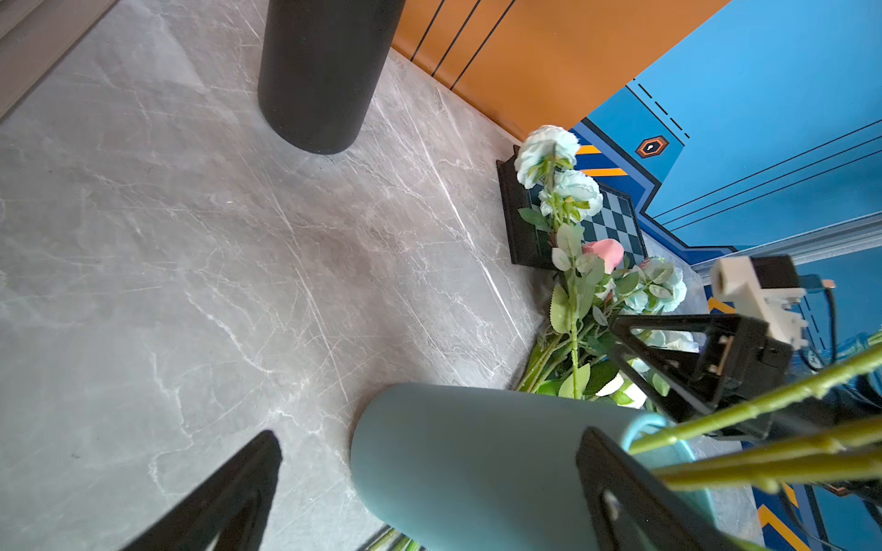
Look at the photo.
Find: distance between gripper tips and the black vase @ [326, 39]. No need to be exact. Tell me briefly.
The black vase sits 251 mm from the gripper's fingertips.
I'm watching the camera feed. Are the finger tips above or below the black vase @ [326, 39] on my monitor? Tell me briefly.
The finger tips appear below the black vase @ [326, 39] in the image.
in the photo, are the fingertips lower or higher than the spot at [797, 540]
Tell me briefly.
In the photo, the fingertips appear higher than the spot at [797, 540].
